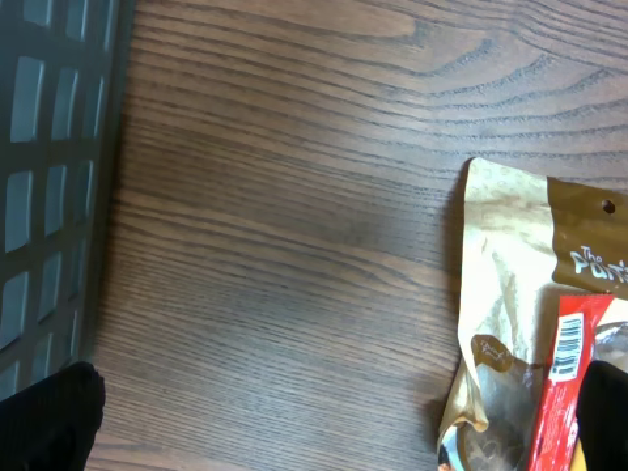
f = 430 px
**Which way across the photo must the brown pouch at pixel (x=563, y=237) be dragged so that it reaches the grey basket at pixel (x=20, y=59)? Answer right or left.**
Left.

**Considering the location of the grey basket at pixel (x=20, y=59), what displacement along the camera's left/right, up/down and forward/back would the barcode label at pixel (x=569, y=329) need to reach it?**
8.5 inches left, then 4.0 inches up, then 2.3 inches back.

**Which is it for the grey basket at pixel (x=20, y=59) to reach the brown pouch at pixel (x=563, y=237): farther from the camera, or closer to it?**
Farther.

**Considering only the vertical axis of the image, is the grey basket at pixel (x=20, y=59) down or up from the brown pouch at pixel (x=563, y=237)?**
Up.

